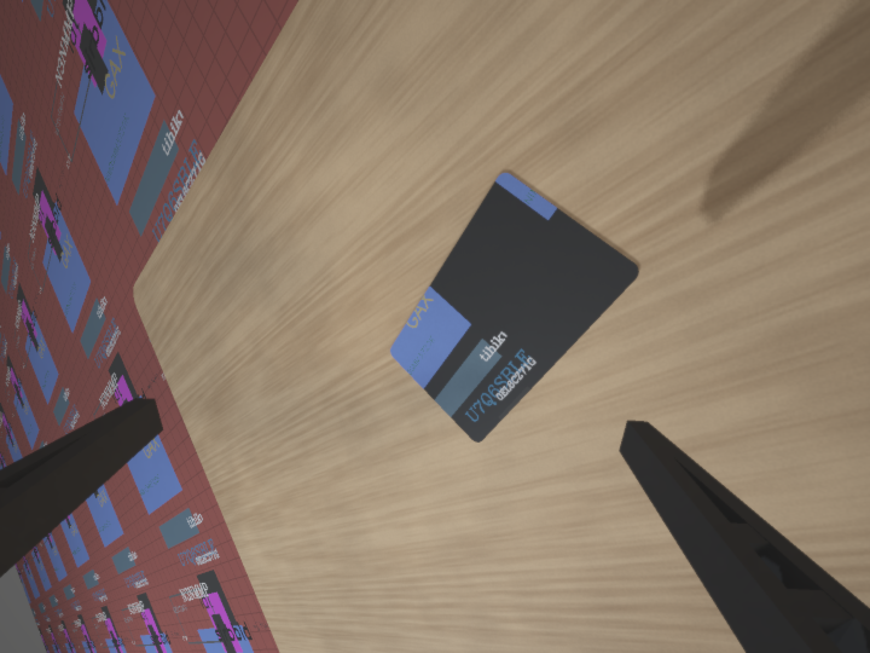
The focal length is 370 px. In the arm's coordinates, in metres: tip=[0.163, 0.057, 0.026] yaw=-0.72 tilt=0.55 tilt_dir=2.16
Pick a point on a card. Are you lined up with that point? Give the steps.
Card: at (508, 305)
Where the gripper would land: (496, 357)
Error right in the image ≈ 0.003 m
Error up in the image ≈ 0.020 m
Image right, in the arm's axes = (cos(yaw), sin(yaw)) = (cos(-0.72), sin(-0.72)) = (0.752, -0.659)
Image up, in the arm's axes = (-sin(yaw), cos(yaw)) = (0.659, 0.752)
Move = error right × image right + error up × image up = 0.003 × (0.752, -0.659) + 0.020 × (0.659, 0.752) = (0.015, 0.013) m
Target = tip + move = (0.163, 0.057) + (0.015, 0.013) = (0.178, 0.070) m
Distance to move = √(0.015² + 0.013²) = 0.01985 m
Lined up (within 0.02 m)? 0.01985 < 0.02, so yes
